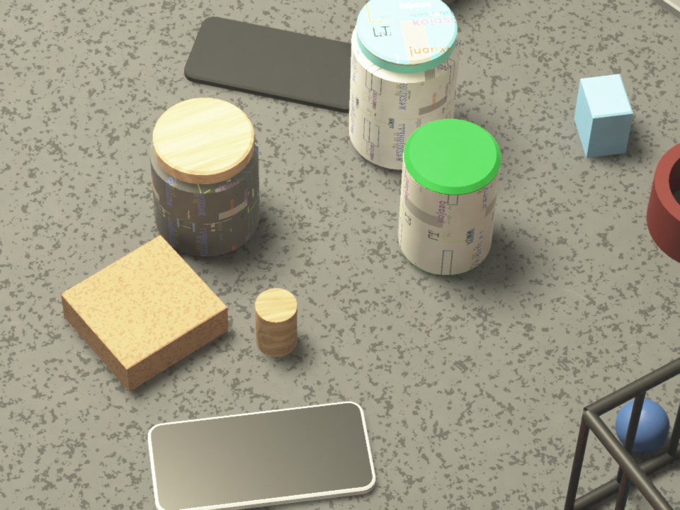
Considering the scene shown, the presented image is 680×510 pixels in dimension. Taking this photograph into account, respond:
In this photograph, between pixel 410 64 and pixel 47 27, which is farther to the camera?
pixel 47 27

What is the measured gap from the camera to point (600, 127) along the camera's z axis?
1758 millimetres

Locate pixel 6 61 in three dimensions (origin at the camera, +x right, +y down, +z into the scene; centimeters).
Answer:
(-28.2, -16.3, 184.0)

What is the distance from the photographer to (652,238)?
5.705 ft

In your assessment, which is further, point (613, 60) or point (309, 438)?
point (613, 60)

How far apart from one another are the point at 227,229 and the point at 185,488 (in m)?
0.219

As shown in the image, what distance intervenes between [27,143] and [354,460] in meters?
0.405

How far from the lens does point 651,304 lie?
5.578 feet

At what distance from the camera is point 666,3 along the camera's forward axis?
188.3 centimetres

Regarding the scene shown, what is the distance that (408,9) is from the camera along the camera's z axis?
1705 millimetres

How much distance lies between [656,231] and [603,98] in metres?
0.118

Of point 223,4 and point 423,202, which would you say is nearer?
point 423,202

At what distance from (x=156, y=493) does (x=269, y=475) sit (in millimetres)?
83

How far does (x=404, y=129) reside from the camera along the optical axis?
172.9cm

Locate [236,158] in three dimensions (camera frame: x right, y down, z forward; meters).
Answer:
(-0.078, -0.073, 1.646)

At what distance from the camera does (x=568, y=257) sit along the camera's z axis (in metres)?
1.727

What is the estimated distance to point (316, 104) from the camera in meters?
1.811

